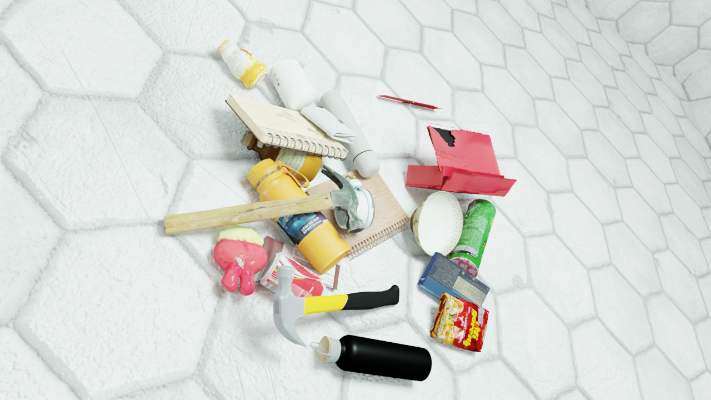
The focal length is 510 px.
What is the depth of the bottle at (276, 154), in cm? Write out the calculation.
Edge pixels: (241, 142), (319, 170)
Real size parallel to the image plane ~ 16.5 cm
Apparent size = sqrt((319 - 241)**2 + (170 - 142)**2) = 83 px
Distance = focal length * real size / apparent size = 510 * 16.5 / 83 = 101.4 cm
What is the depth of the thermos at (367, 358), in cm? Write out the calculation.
Edge pixels: (315, 347), (431, 367)
Real size parallel to the image plane ~ 20.7 cm
Apparent size = sqrt((431 - 315)**2 + (367 - 347)**2) = 118 px
Distance = focal length * real size / apparent size = 510 * 20.7 / 118 = 89.5 cm
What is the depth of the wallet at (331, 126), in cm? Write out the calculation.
Edge pixels: (306, 106), (352, 143)
Real size parallel to the image plane ~ 12.6 cm
Apparent size = sqrt((352 - 306)**2 + (143 - 106)**2) = 59 px
Distance = focal length * real size / apparent size = 510 * 12.6 / 59 = 108.9 cm
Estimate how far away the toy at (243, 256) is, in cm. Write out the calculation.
Edge pixels: (241, 226), (241, 294)
Real size parallel to the image plane ~ 11.5 cm
Apparent size = 294 - 226 = 68 px
Distance = focal length * real size / apparent size = 510 * 11.5 / 68 = 86.2 cm
